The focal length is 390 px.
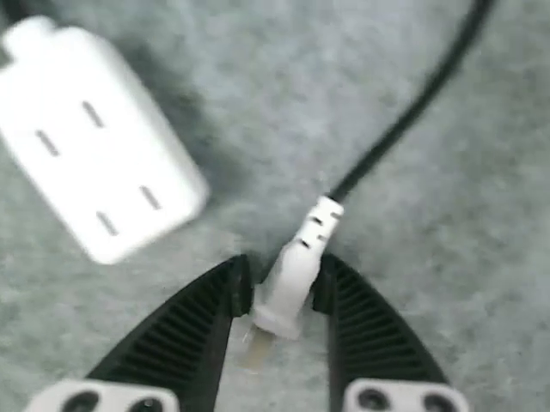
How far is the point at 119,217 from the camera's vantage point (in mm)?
99

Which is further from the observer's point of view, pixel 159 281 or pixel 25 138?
pixel 159 281

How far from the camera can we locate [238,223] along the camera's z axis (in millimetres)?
116

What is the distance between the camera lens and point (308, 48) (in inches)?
4.06

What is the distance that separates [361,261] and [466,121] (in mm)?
52

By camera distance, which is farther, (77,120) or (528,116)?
(528,116)

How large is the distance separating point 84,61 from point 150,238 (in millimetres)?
45

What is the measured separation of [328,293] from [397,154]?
4.5 cm

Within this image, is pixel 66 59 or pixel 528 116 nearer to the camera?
pixel 66 59

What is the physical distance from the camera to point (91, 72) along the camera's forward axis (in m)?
0.090

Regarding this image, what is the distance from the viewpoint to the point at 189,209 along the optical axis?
10.0cm

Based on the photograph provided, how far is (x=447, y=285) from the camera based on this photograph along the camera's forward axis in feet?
0.423

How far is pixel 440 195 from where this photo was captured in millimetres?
119

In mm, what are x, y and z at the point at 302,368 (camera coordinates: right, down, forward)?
(7, 56, 135)

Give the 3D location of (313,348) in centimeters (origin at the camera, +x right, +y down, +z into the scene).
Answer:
(1.1, 4.9, 13.4)

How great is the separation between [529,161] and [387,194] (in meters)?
0.045

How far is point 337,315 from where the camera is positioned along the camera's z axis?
3.93 inches

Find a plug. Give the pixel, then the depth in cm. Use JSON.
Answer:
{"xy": [292, 271], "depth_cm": 11.6}

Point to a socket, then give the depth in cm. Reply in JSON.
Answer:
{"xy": [95, 136], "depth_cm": 9.3}
